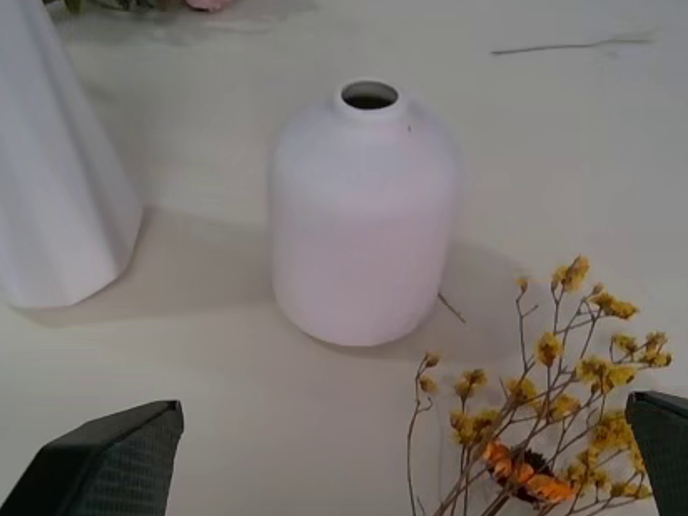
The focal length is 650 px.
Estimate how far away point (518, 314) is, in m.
0.30
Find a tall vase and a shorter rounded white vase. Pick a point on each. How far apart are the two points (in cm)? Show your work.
Tall vase: pixel (35, 201), depth ≈ 25.3 cm
Shorter rounded white vase: pixel (364, 166), depth ≈ 23.2 cm
Gap across the image ≈ 12.8 cm
Depth gap = 25.3 − 23.2 = 2.1 cm
Total distance = √(gap across the image² + depth gap²) = √(12.8² + 2.1²) = 13.0 cm
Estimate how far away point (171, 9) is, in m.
0.46
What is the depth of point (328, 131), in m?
0.23
